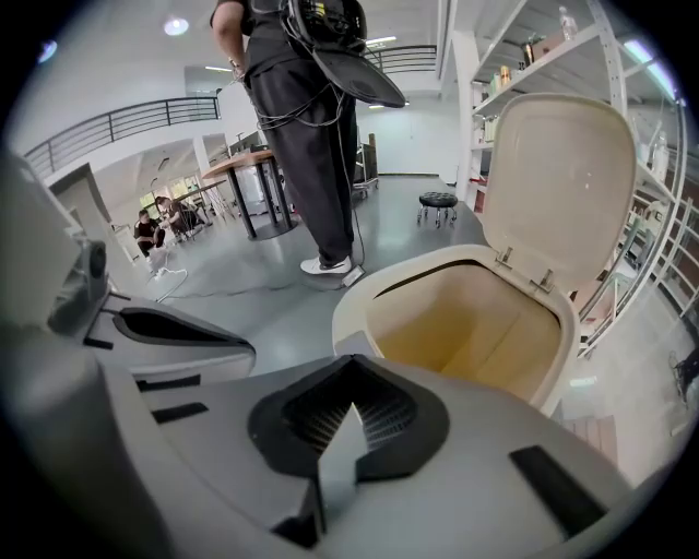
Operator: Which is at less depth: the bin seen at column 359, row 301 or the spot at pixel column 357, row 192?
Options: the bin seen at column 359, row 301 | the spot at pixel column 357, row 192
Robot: the bin seen at column 359, row 301
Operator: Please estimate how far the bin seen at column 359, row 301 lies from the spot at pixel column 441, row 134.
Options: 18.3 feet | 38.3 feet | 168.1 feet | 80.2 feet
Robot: 18.3 feet
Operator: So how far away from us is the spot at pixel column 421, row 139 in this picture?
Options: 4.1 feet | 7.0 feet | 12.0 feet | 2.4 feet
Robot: 12.0 feet
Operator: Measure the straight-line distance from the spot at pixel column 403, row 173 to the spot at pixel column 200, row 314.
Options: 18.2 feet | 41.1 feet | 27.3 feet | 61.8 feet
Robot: 18.2 feet
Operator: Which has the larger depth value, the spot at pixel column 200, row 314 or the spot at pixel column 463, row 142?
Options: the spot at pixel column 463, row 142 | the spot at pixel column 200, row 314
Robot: the spot at pixel column 463, row 142
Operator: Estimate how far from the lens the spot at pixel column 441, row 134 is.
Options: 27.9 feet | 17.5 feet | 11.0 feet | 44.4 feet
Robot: 11.0 feet
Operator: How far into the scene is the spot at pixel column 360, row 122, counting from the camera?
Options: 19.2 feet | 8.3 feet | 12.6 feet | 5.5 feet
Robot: 12.6 feet
